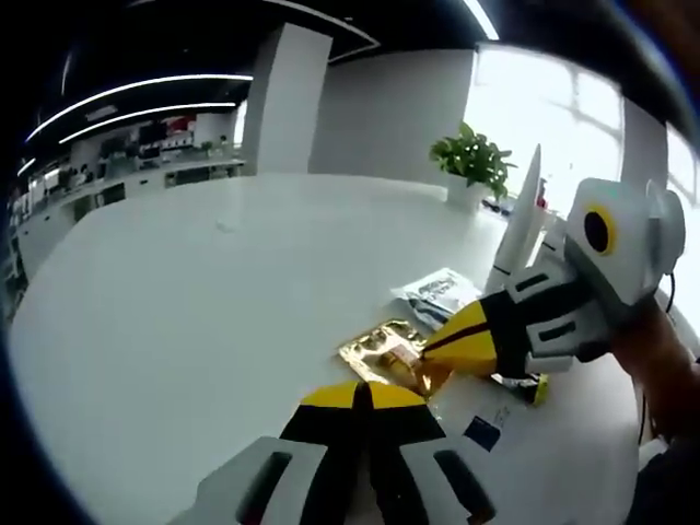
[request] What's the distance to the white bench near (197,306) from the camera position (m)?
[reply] ~0.154 meters
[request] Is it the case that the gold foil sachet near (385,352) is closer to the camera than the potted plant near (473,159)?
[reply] yes
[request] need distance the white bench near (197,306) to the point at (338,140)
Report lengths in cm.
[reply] ~345.2 centimeters
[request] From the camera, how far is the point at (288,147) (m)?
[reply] ~2.355 meters
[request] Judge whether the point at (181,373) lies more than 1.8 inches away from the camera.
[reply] yes
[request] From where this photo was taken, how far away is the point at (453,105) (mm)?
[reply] ~1845 millimeters
